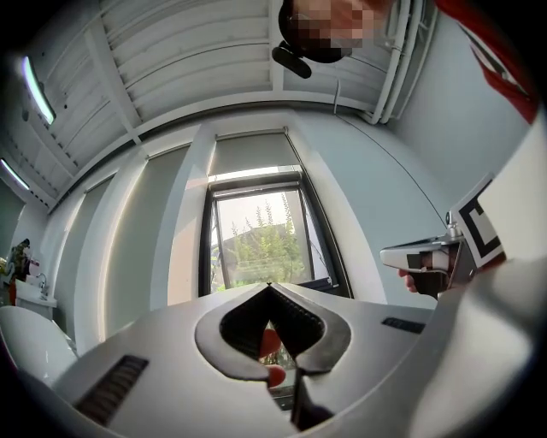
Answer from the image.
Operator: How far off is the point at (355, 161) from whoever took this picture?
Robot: 26.5in
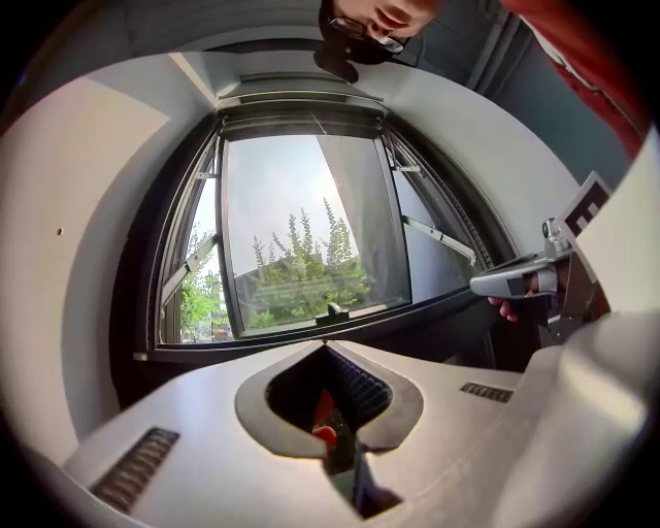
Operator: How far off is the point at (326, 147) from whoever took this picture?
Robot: 21.2in
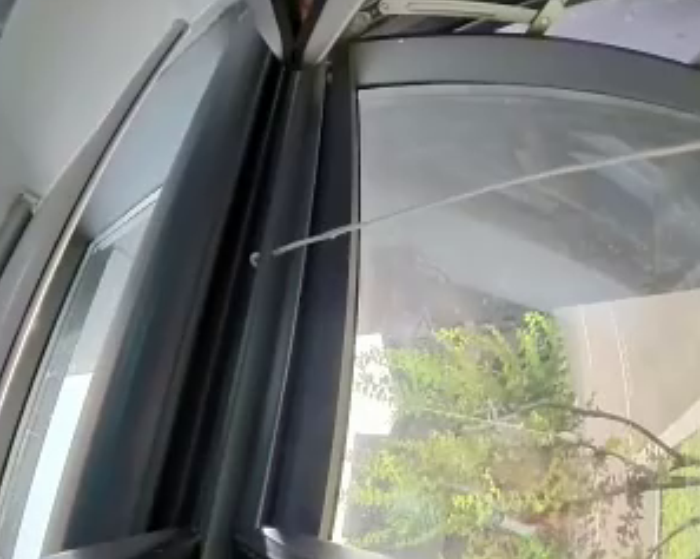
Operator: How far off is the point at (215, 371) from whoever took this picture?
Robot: 5.3in
